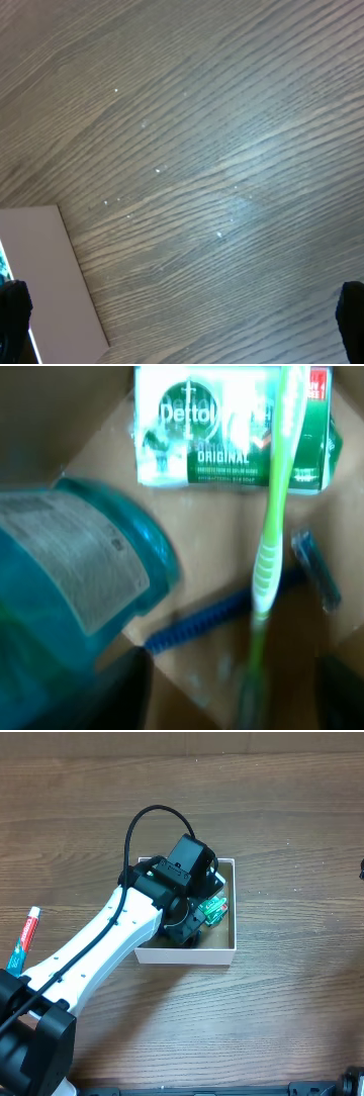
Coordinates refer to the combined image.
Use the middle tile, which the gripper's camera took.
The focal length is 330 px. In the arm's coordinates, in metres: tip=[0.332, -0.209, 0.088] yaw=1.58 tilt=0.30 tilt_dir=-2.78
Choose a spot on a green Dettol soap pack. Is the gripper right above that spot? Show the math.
Green Dettol soap pack: at (230, 428)
Spot straight below the gripper: (247, 580)
Offset right in the picture ≈ -0.006 m
Offset up in the picture ≈ 0.076 m
Picture right, in the arm's axes = (cos(yaw), sin(yaw)) = (cos(1.58), sin(1.58)) = (-0.009, 1.000)
Picture up, in the arm's axes = (-sin(yaw), cos(yaw)) = (-1.000, -0.009)
Move = offset right × picture right + offset up × picture up = -0.006 × (-0.009, 1.000) + 0.076 × (-1.000, -0.009) = (-0.076, -0.007) m
Target = tip + move = (0.332, -0.209) + (-0.076, -0.007) = (0.256, -0.216) m
Distance to move = √((-0.076)² + (-0.007)²) = 0.076 m
Lined up (within 0.02 m)? 0.076 ≥ 0.02, so no
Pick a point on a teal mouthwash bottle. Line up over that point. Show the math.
Teal mouthwash bottle: at (18, 599)
Spot straight below the gripper: (247, 580)
Offset right in the picture ≈ -0.049 m
Offset up in the picture ≈ 0.023 m (as if seen from straight overhead; perspective puts the point's pixel below the landing spot)
Picture right, in the arm's axes = (cos(yaw), sin(yaw)) = (cos(1.58), sin(1.58)) = (-0.009, 1.000)
Picture up, in the arm's axes = (-sin(yaw), cos(yaw)) = (-1.000, -0.009)
Move = offset right × picture right + offset up × picture up = -0.049 × (-0.009, 1.000) + 0.023 × (-1.000, -0.009) = (-0.023, -0.049) m
Target = tip + move = (0.332, -0.209) + (-0.023, -0.049) = (0.309, -0.258) m
Distance to move = √((-0.023)² + (-0.049)²) = 0.054 m
Lined up to begin with (within 0.02 m)? 0.054 ≥ 0.02, so no
